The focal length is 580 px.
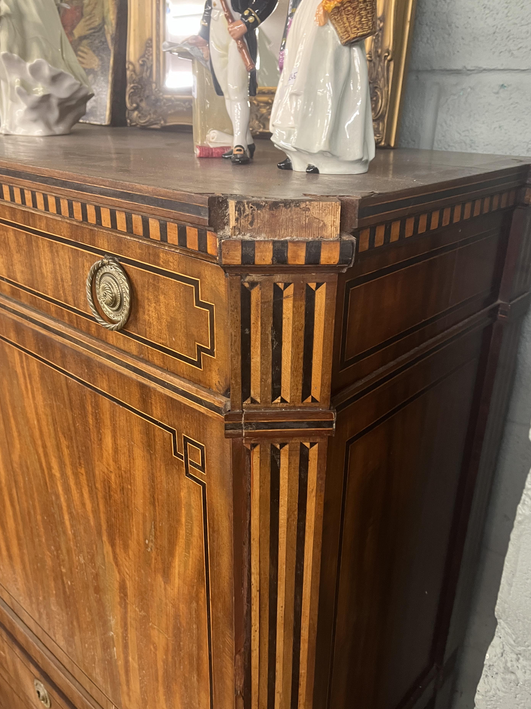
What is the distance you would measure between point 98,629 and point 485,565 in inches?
27.7

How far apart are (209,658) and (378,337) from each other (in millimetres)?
404

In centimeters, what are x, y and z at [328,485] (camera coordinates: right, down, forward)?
(6, 13, 57)

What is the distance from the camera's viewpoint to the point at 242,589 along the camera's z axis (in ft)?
1.92

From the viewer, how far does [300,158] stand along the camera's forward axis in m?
0.62

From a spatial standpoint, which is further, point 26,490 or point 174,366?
point 26,490

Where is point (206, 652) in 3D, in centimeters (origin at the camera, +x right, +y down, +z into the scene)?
(-7, 33, 65)

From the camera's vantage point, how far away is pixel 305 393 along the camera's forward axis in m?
0.51

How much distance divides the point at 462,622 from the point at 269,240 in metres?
0.96

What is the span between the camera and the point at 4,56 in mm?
893

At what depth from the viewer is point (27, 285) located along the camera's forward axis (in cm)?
72

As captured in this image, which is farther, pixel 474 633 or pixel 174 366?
pixel 474 633

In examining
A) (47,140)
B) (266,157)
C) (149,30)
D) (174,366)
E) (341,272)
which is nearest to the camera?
(341,272)

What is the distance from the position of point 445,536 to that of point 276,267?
64cm

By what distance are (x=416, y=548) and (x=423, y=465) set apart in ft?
0.46

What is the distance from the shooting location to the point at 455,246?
651 mm

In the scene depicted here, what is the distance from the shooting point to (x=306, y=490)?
550 mm

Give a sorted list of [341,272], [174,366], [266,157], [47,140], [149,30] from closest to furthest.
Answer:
1. [341,272]
2. [174,366]
3. [266,157]
4. [47,140]
5. [149,30]

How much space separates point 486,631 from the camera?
3.63ft

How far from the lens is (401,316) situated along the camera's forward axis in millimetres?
600

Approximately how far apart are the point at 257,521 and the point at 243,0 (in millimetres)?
579

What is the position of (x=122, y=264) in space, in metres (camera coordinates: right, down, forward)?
(-0.14, -0.09, 0.57)

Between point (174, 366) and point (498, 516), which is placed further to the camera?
point (498, 516)
